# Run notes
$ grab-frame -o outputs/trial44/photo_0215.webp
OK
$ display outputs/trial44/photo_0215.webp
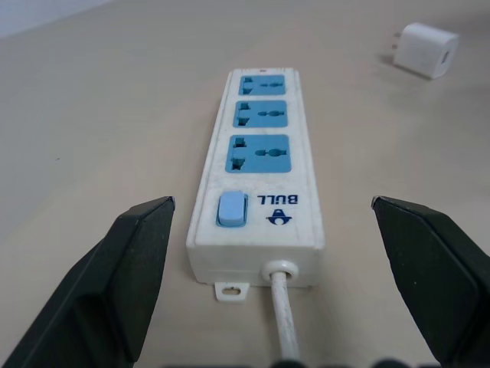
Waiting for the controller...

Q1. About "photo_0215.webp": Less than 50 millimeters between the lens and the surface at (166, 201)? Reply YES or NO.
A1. NO

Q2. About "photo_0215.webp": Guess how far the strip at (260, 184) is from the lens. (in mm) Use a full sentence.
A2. Relative to the camera, the strip at (260, 184) sits at a depth of 142 millimeters.

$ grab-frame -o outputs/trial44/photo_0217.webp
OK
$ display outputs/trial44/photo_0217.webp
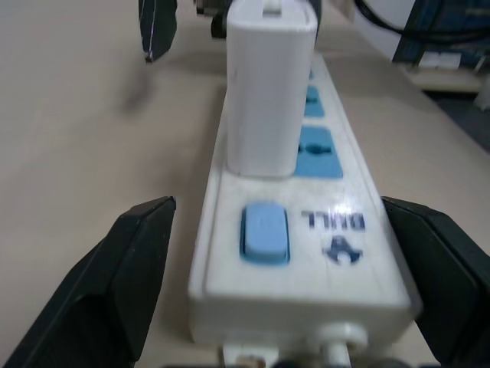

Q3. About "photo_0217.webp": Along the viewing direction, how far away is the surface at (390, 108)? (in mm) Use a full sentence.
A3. The distance from the camera to the surface at (390, 108) is 223 millimeters.

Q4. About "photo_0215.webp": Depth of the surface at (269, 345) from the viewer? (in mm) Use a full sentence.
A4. The distance between the camera and the surface at (269, 345) comes out to 126 millimeters.

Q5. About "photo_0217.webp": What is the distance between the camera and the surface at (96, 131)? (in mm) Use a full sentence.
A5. Seen from the camera, the surface at (96, 131) lies at a depth of 173 millimeters.

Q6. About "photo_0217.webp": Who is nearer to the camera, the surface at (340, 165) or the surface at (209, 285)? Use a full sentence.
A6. Of the surface at (340, 165) and the surface at (209, 285), nearest the camera position is the surface at (209, 285).

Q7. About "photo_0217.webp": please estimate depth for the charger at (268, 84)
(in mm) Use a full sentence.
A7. In camera coordinates, the charger at (268, 84) has a depth of 84 millimeters.

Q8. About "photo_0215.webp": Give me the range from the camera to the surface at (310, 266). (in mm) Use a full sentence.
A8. The camera is separated from the surface at (310, 266) by 124 millimeters.

